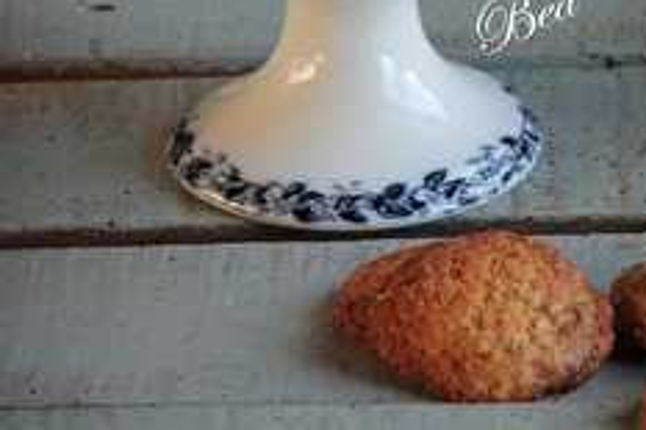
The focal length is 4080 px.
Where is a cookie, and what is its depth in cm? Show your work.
Location: (486, 320)
Edge pixels: (347, 306), (611, 328)
Apparent size = √((611 - 347)² + (328 - 306)²) = 265 px
Real size ≈ 7.3 cm
Depth = focal length × real size / apparent size = 4080 × 7.3 / 265 = 112.4 cm
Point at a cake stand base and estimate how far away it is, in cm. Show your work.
Location: (353, 117)
Edge pixels: (176, 131), (525, 109)
Apparent size = √((525 - 176)² + (131 - 109)²) = 350 px
Real size ≈ 10.8 cm
Depth = focal length × real size / apparent size = 4080 × 10.8 / 350 = 125.9 cm
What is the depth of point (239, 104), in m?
1.272
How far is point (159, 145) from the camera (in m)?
1.283
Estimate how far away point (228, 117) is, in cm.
126.9
